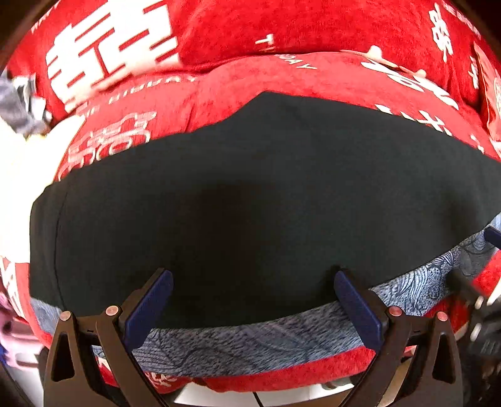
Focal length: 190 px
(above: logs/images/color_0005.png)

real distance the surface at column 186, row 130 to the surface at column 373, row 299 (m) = 0.245
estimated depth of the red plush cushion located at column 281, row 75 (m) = 0.230
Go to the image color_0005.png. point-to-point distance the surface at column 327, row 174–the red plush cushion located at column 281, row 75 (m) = 0.206
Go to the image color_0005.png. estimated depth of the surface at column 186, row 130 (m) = 0.215
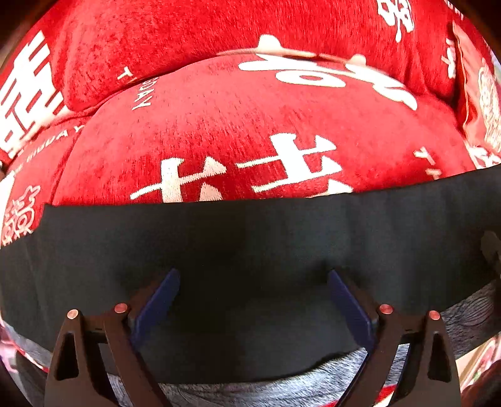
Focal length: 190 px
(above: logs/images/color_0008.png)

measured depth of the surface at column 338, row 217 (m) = 0.122
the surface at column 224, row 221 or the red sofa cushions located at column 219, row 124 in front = surface at column 224, row 221
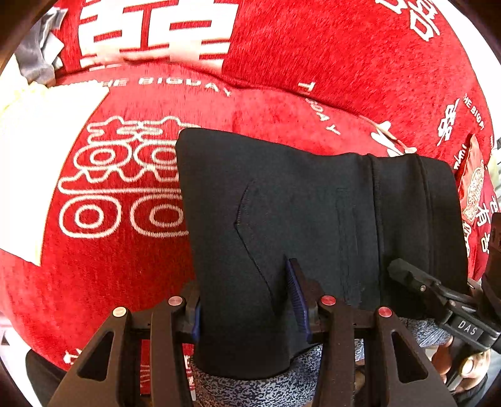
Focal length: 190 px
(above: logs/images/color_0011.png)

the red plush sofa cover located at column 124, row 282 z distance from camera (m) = 0.142
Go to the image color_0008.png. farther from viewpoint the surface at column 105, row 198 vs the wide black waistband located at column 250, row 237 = surface at column 105, row 198
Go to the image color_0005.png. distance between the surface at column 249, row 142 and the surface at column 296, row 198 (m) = 0.053
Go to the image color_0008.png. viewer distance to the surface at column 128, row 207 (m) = 0.125
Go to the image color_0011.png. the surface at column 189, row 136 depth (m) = 0.131
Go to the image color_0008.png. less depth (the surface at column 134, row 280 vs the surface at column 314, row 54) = surface at column 134, row 280
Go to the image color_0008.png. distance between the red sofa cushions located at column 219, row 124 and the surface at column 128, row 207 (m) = 0.122
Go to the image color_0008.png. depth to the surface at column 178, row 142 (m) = 0.176
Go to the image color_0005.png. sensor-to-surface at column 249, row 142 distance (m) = 0.133
